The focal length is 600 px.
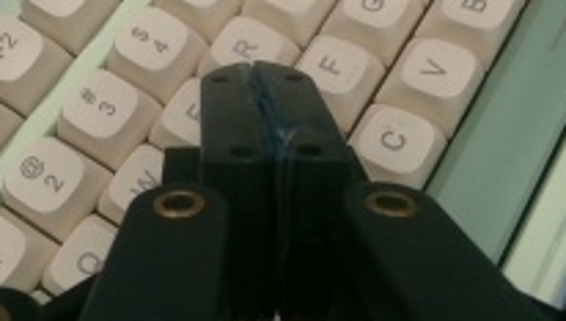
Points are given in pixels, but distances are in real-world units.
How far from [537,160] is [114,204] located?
0.08 metres

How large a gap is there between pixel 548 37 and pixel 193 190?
8.9cm

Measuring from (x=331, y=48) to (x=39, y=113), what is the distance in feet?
0.22

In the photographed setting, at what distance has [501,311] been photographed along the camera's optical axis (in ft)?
0.20

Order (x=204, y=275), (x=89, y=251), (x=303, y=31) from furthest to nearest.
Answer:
(x=303, y=31) > (x=89, y=251) > (x=204, y=275)

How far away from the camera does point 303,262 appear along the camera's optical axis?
3.40 inches

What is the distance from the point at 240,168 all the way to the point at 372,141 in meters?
0.04

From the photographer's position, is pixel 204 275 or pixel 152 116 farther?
pixel 152 116

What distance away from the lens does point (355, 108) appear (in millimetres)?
127

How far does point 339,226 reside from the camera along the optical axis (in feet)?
0.27

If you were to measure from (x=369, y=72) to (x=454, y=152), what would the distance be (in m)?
0.02

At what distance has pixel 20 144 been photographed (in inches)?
5.00

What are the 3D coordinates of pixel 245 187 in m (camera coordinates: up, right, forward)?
(-0.004, -0.005, 0.084)

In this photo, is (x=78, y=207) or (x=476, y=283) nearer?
(x=476, y=283)

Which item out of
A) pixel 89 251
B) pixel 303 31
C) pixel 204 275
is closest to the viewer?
pixel 204 275

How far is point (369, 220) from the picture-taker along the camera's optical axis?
3.00 inches

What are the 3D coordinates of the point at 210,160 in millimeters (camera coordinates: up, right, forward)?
(0, -10, 83)

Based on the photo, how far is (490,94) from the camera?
0.13 metres

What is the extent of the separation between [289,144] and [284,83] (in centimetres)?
2.0

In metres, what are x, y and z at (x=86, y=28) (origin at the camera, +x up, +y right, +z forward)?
(0.031, -0.046, 0.135)

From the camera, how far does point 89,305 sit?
0.06 meters

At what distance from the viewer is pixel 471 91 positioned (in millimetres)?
128

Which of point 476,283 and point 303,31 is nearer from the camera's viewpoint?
point 476,283
